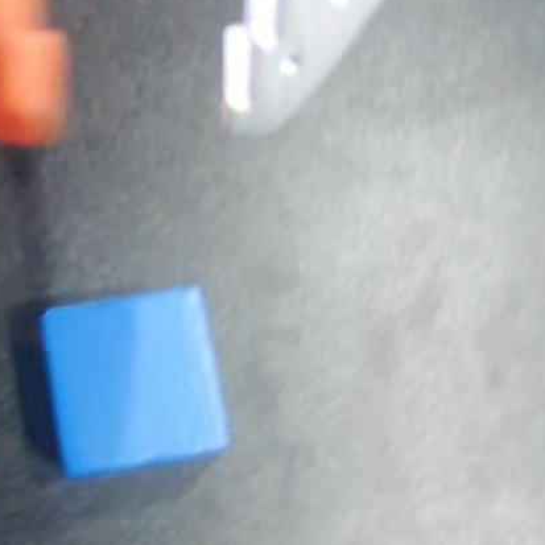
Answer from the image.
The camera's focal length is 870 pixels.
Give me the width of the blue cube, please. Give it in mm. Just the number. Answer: 31
